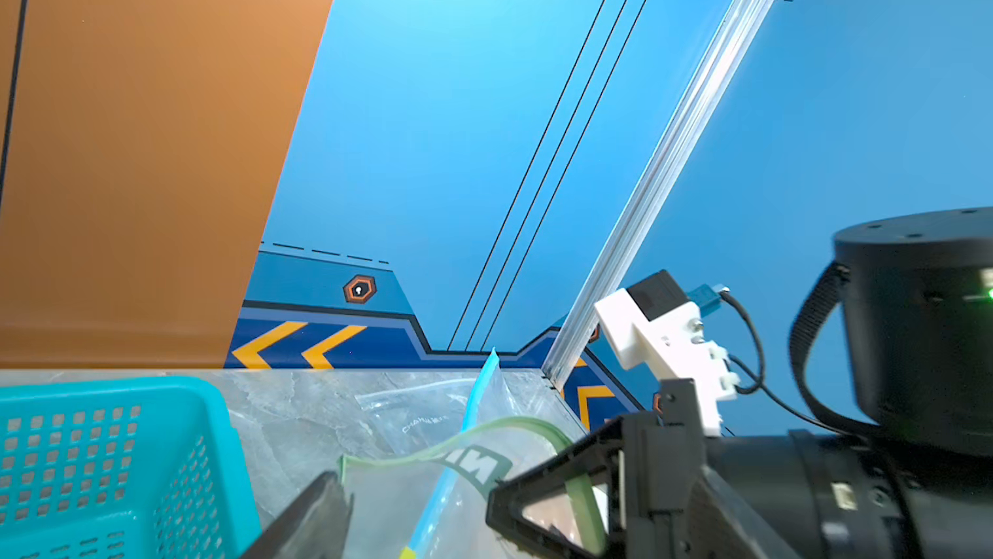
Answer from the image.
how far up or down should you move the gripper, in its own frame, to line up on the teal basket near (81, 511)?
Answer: Estimate: 23.9 cm down.
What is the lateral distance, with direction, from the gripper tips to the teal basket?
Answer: Maybe 33.9 cm to the left.
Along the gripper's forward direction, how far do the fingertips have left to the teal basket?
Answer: 15.4 cm forward.
